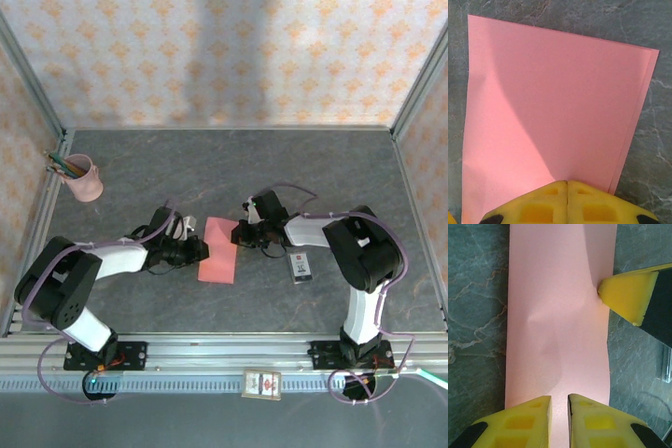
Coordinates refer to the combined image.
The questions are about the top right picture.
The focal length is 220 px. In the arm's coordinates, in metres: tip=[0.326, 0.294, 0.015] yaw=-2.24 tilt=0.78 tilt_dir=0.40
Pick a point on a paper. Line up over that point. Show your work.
Paper: at (557, 89)
Going straight down, the gripper lands at: (571, 190)
Offset right in the image ≈ -0.006 m
Offset up in the image ≈ 0.044 m
Image right, in the arm's axes = (cos(yaw), sin(yaw)) = (cos(-2.24), sin(-2.24)) = (-0.620, -0.784)
Image up, in the arm's axes = (-sin(yaw), cos(yaw)) = (0.784, -0.620)
Move = offset right · image right + offset up · image up = -0.006 · (-0.620, -0.784) + 0.044 · (0.784, -0.620) = (0.038, -0.023) m
Target = tip + move = (0.326, 0.294) + (0.038, -0.023) = (0.364, 0.271) m
Length of the move = √(0.038² + (-0.023)²) = 0.044 m
Lined up already (within 0.02 m)? 0.044 ≥ 0.02, so no
